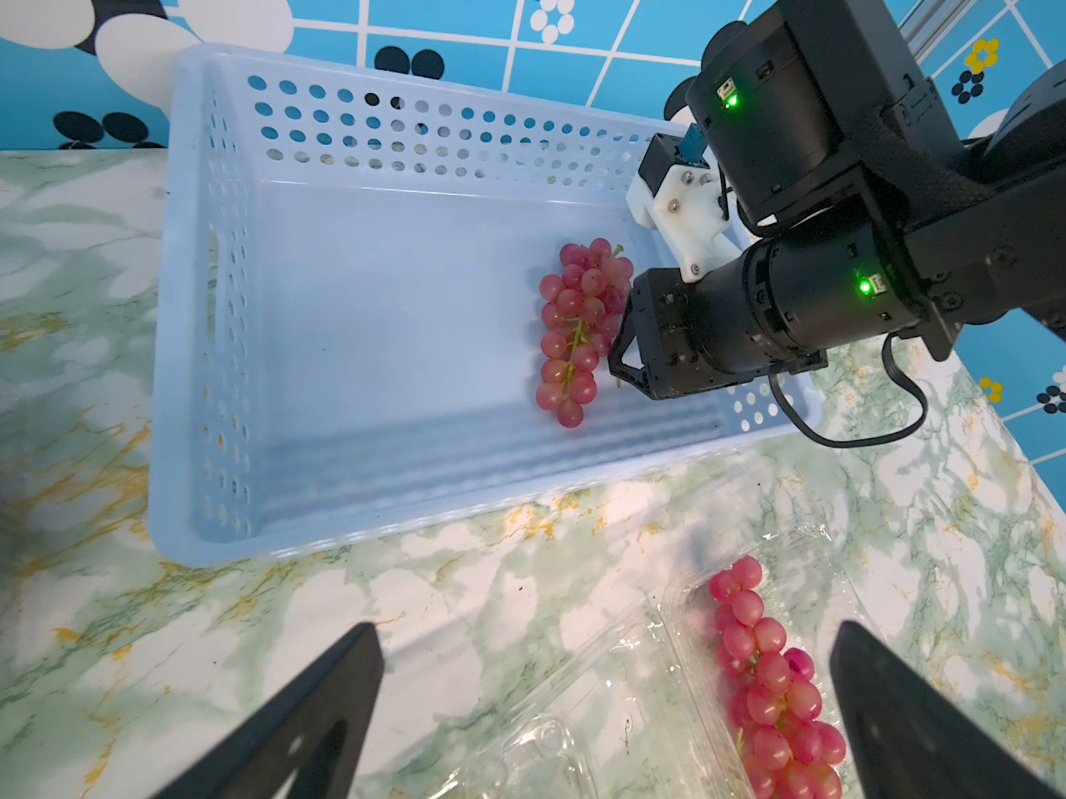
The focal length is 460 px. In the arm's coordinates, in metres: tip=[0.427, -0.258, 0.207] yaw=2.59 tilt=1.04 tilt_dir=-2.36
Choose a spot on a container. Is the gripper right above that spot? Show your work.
Container: pixel (619, 740)
Spot straight below the gripper: (464, 659)
Offset right in the picture ~ 0.091 m
Offset up in the picture ~ -0.037 m
Picture right, in the arm's axes = (cos(yaw), sin(yaw)) = (cos(2.59), sin(2.59)) = (-0.852, 0.524)
Picture up, in the arm's axes = (-sin(yaw), cos(yaw)) = (-0.524, -0.852)
Move = offset right * picture right + offset up * picture up = 0.091 * (-0.852, 0.524) + (-0.037) * (-0.524, -0.852) = (-0.058, 0.079) m
New position = tip + move = (0.427, -0.258) + (-0.058, 0.079) = (0.369, -0.179) m
Length of the move = sqrt((-0.058)**2 + 0.079**2) = 0.098 m
Lined up (within 0.02 m)? 0.098 >= 0.02, so no
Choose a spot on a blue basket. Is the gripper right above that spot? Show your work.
Blue basket: pixel (377, 207)
Spot straight below the gripper: (464, 659)
Offset right in the picture ~ -0.102 m
Offset up in the picture ~ 0.271 m
Picture right, in the arm's axes = (cos(yaw), sin(yaw)) = (cos(2.59), sin(2.59)) = (-0.852, 0.524)
Picture up, in the arm's axes = (-sin(yaw), cos(yaw)) = (-0.524, -0.852)
Move = offset right * picture right + offset up * picture up = -0.102 * (-0.852, 0.524) + 0.271 * (-0.524, -0.852) = (-0.055, -0.284) m
New position = tip + move = (0.427, -0.258) + (-0.055, -0.284) = (0.372, -0.542) m
Length of the move = sqrt((-0.055)**2 + (-0.284)**2) = 0.289 m
Lined up (within 0.02 m)? 0.289 >= 0.02, so no
